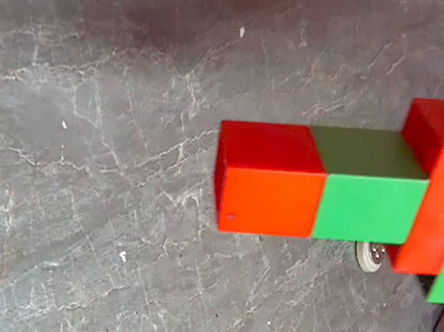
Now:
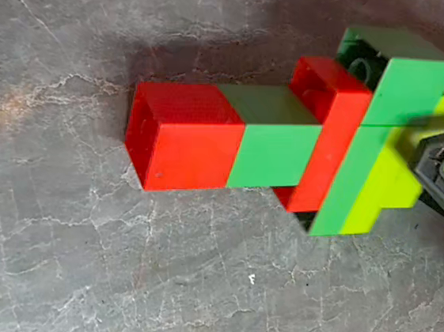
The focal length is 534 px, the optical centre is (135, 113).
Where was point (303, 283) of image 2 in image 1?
[176, 255]
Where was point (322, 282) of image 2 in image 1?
[195, 252]
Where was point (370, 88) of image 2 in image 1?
moved
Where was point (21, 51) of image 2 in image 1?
out of view
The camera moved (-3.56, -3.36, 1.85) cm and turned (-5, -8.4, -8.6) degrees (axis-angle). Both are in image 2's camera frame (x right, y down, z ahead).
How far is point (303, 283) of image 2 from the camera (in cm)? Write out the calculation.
In image 1: (176, 255)
Lens distortion: small, but non-square pixels can throw off triangulation
Estimated depth ≈ 31.6 cm
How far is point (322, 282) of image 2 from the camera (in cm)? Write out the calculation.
In image 1: (195, 252)
Lens distortion: small, but non-square pixels can throw off triangulation
Estimated depth ≈ 32.5 cm
